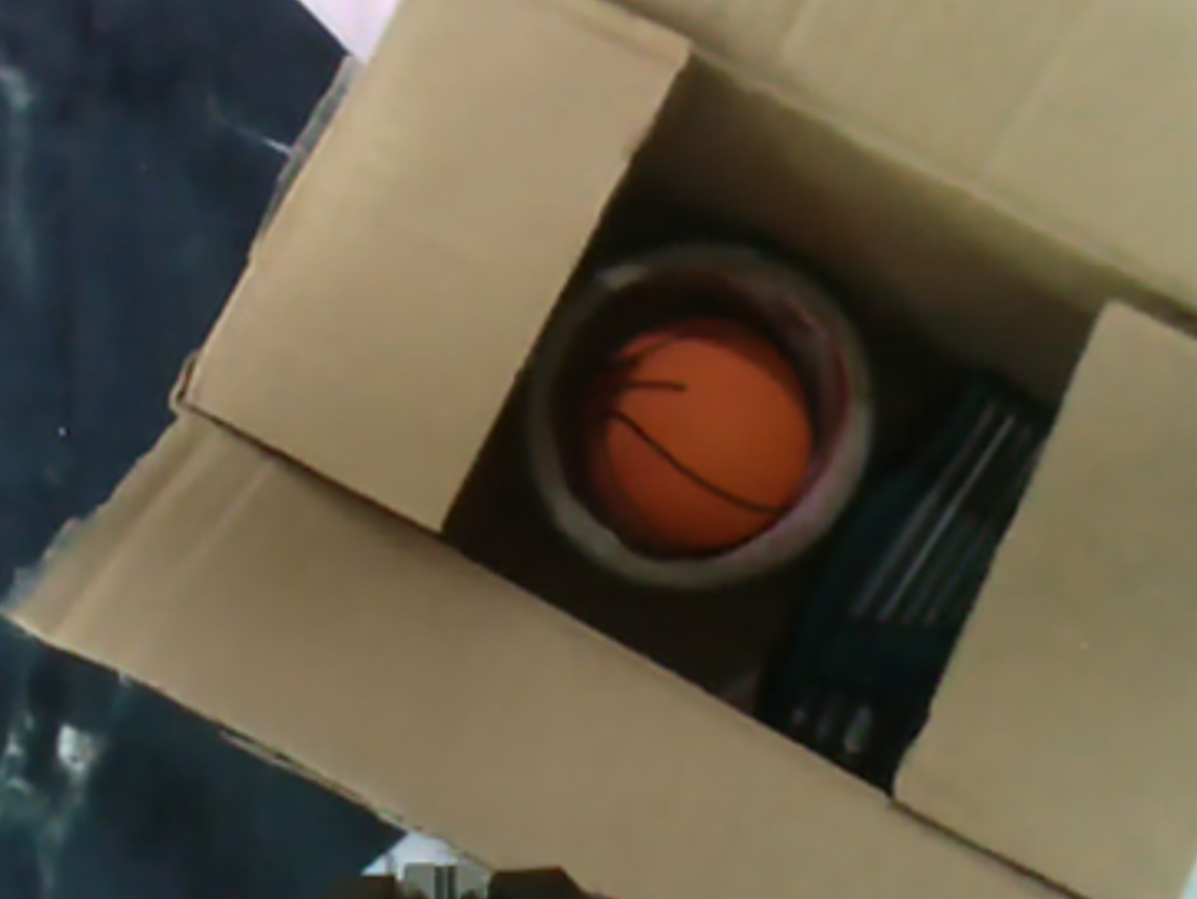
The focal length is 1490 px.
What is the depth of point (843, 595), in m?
0.39
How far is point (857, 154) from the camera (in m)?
0.29
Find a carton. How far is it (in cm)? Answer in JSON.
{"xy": [1135, 190], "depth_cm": 27.7}
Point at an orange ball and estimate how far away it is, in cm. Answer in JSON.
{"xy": [701, 429], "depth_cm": 36.7}
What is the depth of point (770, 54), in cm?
28.4
